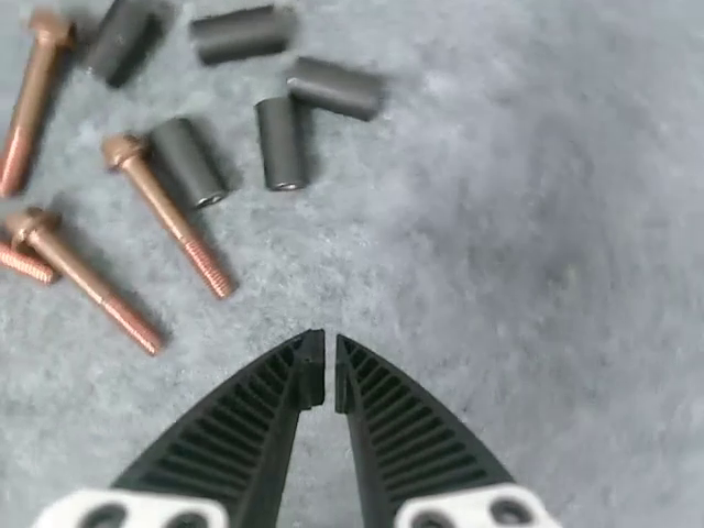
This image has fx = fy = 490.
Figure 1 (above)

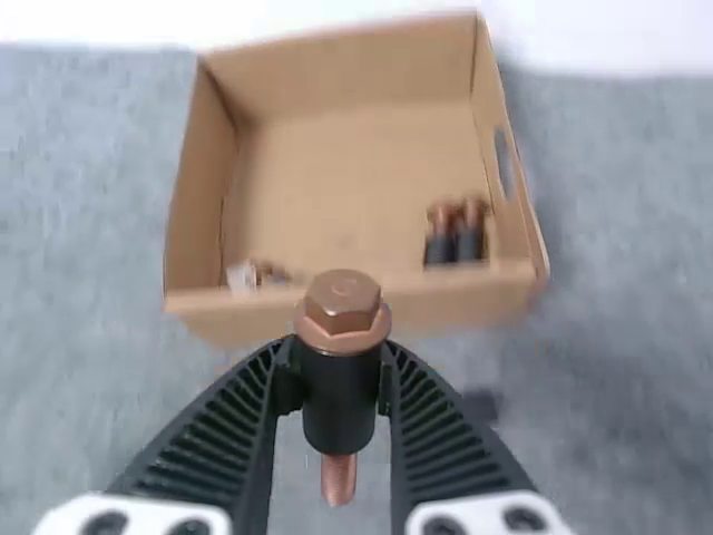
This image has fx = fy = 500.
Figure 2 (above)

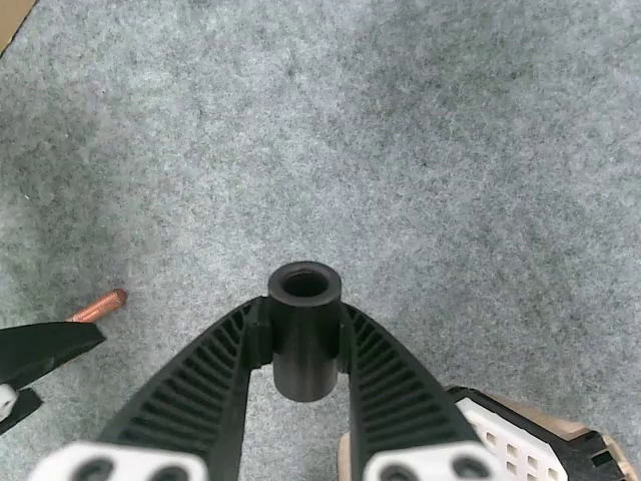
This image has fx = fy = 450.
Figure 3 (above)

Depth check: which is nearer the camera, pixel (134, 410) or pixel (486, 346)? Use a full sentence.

Of the two, pixel (134, 410) and pixel (486, 346), the one nearest the camera is pixel (134, 410).

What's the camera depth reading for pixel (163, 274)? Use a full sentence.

The distance between the lens and pixel (163, 274) is 25.5 cm.

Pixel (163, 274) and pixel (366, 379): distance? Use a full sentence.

A string stretched from pixel (163, 274) to pixel (366, 379) would measure 18.6 cm.

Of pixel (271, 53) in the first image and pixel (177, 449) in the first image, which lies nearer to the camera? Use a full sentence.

Comparing how far pixel (271, 53) in the first image and pixel (177, 449) in the first image are from the camera, the nearer is pixel (177, 449) in the first image.

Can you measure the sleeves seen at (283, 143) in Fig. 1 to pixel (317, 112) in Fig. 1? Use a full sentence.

The distance of the sleeves seen at (283, 143) in Fig. 1 from pixel (317, 112) in Fig. 1 is about 2.4 cm.

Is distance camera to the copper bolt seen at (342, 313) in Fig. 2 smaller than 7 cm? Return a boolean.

False

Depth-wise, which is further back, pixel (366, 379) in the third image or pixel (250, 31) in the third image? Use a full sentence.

From the camera's viewpoint, the farther of pixel (366, 379) in the third image and pixel (250, 31) in the third image is pixel (250, 31) in the third image.

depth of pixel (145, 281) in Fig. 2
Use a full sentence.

The range from the camera to pixel (145, 281) in Fig. 2 is 34.9 cm.

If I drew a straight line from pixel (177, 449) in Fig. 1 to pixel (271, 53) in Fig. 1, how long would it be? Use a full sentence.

The 3D distance between pixel (177, 449) in Fig. 1 and pixel (271, 53) in Fig. 1 comes to 16.5 cm.

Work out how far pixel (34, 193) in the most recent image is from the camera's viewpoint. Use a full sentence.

The range from the camera to pixel (34, 193) in the most recent image is 26.1 cm.

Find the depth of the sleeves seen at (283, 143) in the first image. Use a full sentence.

Seen from the camera, the sleeves seen at (283, 143) in the first image lies at a depth of 19.8 cm.

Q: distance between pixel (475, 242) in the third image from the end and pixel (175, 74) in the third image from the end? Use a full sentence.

The segment joining pixel (475, 242) in the third image from the end and pixel (175, 74) in the third image from the end has a length of 14.5 cm.

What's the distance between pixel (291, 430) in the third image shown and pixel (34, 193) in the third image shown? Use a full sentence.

A straight line from pixel (291, 430) in the third image shown to pixel (34, 193) in the third image shown would be 20.0 cm long.

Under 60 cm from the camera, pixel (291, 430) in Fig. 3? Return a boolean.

True

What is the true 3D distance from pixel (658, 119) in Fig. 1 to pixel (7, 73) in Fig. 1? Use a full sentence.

Going straight from pixel (658, 119) in Fig. 1 to pixel (7, 73) in Fig. 1 covers 27.8 cm.

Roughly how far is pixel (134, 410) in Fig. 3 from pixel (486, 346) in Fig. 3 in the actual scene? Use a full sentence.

As the crow flies, pixel (134, 410) in Fig. 3 to pixel (486, 346) in Fig. 3 is 18.8 cm.

